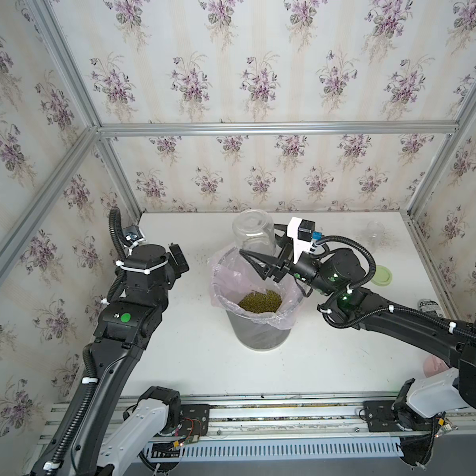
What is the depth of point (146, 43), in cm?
80.3
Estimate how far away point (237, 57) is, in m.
0.838
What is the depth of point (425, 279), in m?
1.037
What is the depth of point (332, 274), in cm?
53.7
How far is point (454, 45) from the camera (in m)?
0.819
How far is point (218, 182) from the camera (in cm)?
116.2
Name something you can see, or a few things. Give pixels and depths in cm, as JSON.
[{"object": "green mung beans pile", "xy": [267, 301], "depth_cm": 92.5}]
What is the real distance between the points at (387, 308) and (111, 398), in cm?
49.4
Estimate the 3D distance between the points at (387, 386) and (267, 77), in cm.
96.7
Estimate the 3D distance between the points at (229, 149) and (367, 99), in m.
0.492
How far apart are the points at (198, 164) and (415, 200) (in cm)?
90.6
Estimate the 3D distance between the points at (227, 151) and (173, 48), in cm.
34.9
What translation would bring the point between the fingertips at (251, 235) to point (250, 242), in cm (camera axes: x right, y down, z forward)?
-0.4, 1.4, 4.0
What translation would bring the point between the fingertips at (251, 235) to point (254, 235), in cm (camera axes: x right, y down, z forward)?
1.0, -0.1, -6.0
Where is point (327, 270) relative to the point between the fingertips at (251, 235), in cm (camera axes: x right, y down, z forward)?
14.7, 6.6, -6.6
